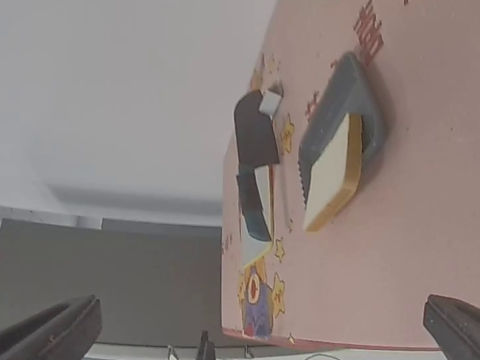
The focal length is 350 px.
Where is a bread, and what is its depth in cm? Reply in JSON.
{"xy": [335, 173], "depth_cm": 29.6}
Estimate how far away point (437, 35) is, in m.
0.211
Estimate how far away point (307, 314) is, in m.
0.364
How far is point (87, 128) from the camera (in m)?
1.043
